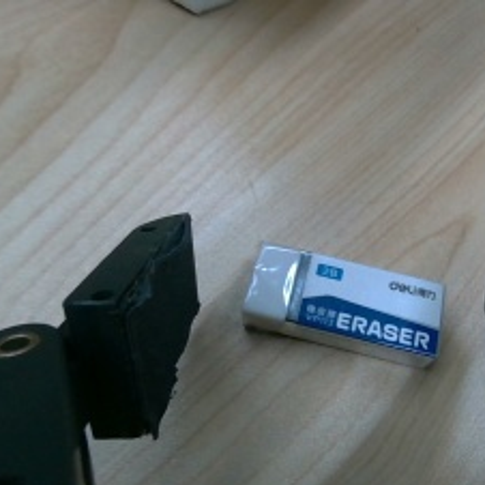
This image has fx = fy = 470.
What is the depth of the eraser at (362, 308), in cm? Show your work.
True size ≈ 4.2 cm
Edge pixels: (251, 281), (439, 328)
Size in pixels = sqrt((439 - 251)^2 + (328 - 281)^2) = 194 px
Depth = focal length * true size / size in pixels = 470 * 4.2 / 194 = 10.2 cm
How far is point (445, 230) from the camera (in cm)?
12.4
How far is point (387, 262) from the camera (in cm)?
11.9
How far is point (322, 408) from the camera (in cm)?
10.3
